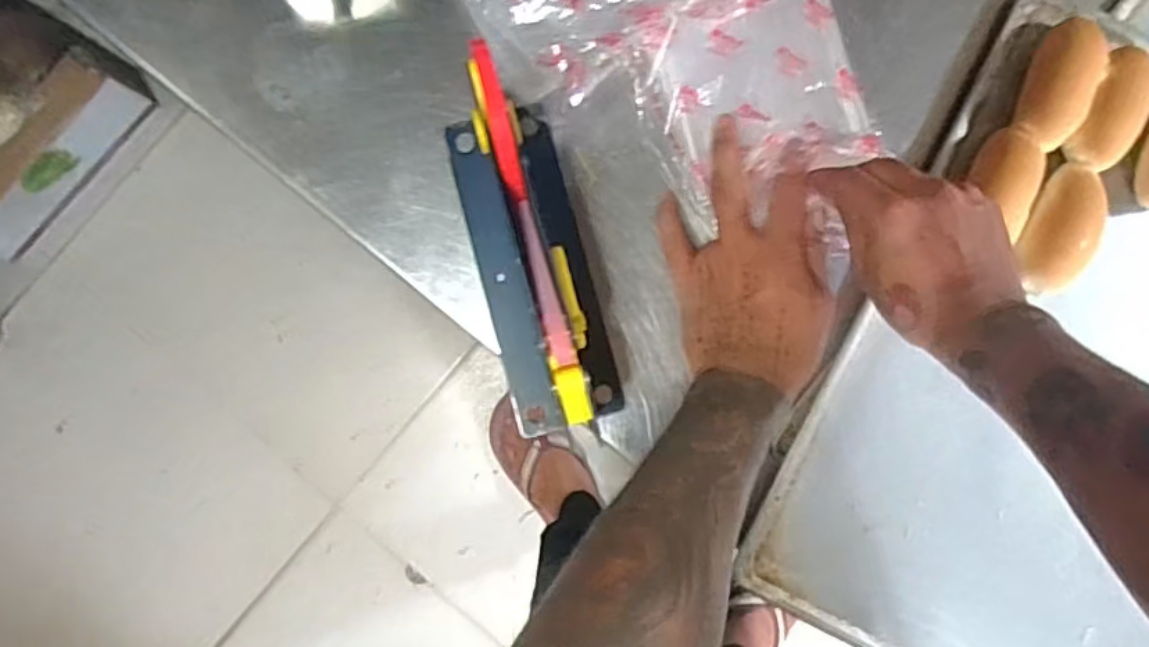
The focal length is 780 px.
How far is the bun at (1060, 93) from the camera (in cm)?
51.4
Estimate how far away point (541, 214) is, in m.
0.418
